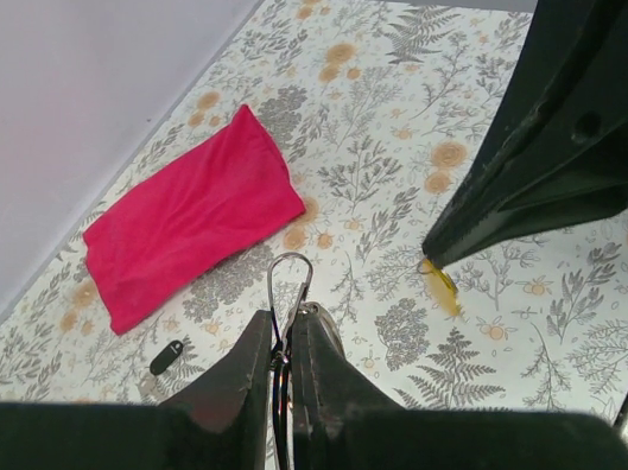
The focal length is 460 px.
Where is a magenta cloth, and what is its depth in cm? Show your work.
Location: (224, 196)
Edge pixels: (97, 282), (280, 153)
Apparent size = sqrt((280 - 97)^2 + (282 - 153)^2) = 224 px
Physical size: about 29.5 cm
Distance from the camera = focal length * physical size / apparent size = 460 * 29.5 / 224 = 60.6 cm
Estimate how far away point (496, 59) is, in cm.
57.7
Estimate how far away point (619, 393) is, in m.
0.372
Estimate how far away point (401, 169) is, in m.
0.550
